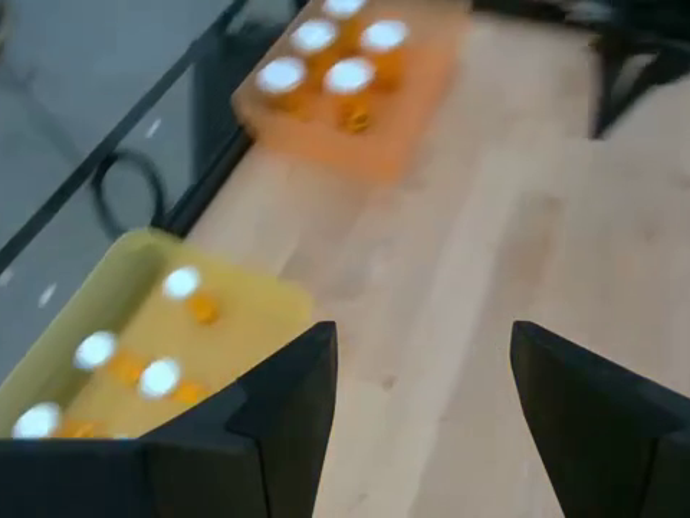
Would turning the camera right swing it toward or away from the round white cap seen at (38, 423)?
away from
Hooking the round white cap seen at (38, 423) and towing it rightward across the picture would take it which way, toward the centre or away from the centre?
toward the centre
